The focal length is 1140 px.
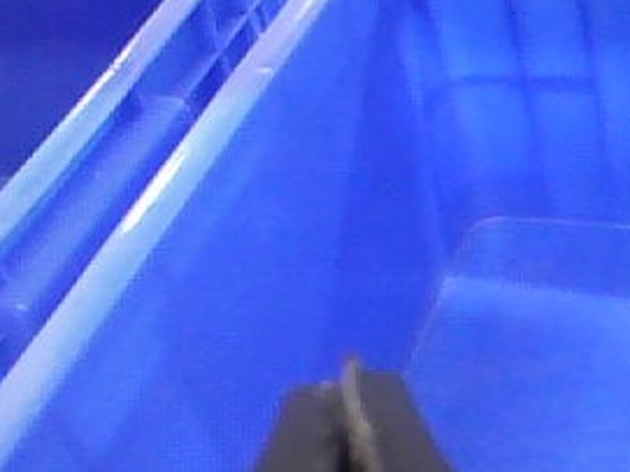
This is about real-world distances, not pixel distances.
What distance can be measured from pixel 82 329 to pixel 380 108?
0.18 metres

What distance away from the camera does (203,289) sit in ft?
1.10

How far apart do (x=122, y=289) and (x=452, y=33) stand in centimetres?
21.2

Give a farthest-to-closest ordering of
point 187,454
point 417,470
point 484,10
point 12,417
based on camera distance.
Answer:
point 484,10, point 187,454, point 12,417, point 417,470

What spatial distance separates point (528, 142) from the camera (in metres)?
0.48

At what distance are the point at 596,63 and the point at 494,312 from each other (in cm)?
11.1

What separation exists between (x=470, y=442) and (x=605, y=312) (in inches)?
3.13

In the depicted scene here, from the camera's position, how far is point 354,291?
42.3 centimetres

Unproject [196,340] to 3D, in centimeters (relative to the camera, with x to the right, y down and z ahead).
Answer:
(-3.4, 3.0, 33.5)

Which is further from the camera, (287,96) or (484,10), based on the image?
(484,10)

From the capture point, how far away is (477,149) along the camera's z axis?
0.49 m

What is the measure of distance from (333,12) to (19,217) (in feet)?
0.42

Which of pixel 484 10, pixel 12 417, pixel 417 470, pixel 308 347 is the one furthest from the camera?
pixel 484 10

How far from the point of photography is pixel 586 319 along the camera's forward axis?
0.46 metres

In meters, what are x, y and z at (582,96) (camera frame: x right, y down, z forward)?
(0.107, -0.056, 0.455)

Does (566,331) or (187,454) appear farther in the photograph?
(566,331)

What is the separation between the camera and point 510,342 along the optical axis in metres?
0.46

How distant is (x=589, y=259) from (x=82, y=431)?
0.26 m

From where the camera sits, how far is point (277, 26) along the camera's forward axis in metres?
0.38

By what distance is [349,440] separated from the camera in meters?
0.10

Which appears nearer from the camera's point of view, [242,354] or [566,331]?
[242,354]

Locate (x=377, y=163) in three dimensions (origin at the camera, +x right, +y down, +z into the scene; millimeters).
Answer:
(24, -27, 435)

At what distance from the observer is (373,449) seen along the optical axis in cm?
9.7
